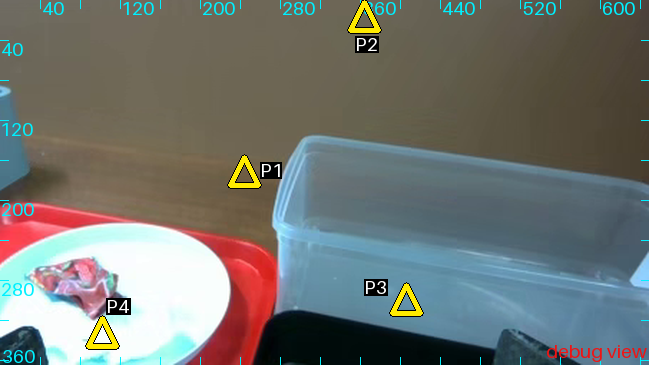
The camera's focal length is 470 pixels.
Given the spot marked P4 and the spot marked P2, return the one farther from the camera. the spot marked P2
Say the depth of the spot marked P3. approx. 31.3 cm
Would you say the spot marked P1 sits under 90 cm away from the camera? yep
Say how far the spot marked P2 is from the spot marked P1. approx. 24.0 cm
